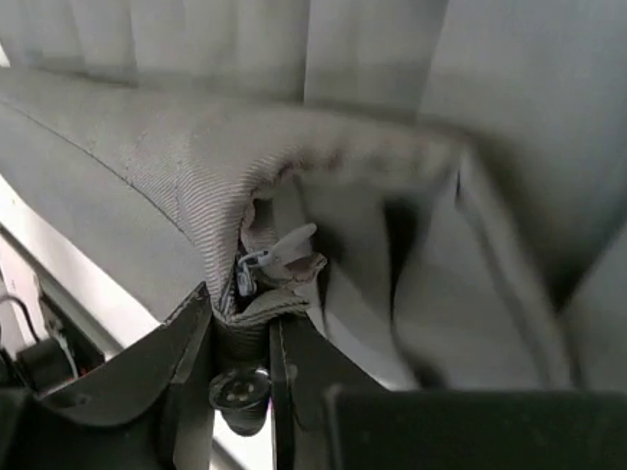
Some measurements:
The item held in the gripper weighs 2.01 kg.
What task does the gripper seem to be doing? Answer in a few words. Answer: Gripping and handling grey fabric
For this image, determine the depth of the spot at (387, 98). Round it. Answer: 20 centimetres
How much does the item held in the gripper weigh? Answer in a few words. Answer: 2.01 kg
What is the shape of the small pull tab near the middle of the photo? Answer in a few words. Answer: Thin and elongated
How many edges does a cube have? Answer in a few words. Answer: Twelve edges
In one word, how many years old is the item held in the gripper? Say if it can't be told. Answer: Unknown
what depth is point (466, 469) at
Round it. Answer: 3 centimetres
